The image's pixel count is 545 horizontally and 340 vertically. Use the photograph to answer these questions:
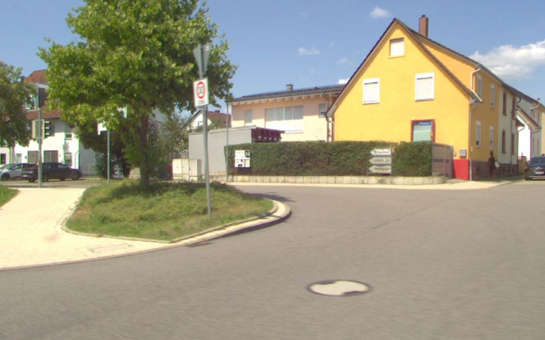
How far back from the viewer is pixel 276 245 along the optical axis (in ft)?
27.5

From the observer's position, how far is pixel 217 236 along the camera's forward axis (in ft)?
31.1

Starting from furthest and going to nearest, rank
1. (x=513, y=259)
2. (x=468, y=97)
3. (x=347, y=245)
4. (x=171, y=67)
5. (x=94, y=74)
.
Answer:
(x=468, y=97) > (x=94, y=74) > (x=171, y=67) > (x=347, y=245) > (x=513, y=259)

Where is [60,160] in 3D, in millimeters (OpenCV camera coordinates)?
(-19979, -859, 43860)

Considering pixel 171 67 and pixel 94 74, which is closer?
pixel 171 67

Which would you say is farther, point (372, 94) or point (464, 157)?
point (372, 94)

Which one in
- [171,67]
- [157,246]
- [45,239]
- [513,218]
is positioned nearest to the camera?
[157,246]

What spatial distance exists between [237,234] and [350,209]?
17.1 feet

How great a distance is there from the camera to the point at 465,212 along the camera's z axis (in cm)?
1236

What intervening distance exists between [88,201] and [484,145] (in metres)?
24.5

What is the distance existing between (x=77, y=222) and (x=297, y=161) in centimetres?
1690

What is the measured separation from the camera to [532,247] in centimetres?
752

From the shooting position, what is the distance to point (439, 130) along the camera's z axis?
27.1 m

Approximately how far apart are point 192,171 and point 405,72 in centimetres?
1512

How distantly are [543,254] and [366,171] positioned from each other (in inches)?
709

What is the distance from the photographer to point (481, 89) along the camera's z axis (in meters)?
28.3

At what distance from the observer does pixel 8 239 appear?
10022mm

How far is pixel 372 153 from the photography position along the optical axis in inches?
974

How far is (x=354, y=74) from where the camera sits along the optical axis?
1189 inches

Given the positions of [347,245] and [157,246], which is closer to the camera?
[347,245]

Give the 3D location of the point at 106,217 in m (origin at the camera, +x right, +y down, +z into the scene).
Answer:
(-4.13, 1.15, 11.56)

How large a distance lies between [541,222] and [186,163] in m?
24.4

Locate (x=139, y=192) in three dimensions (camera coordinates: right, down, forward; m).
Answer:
(-4.18, 0.67, 14.54)
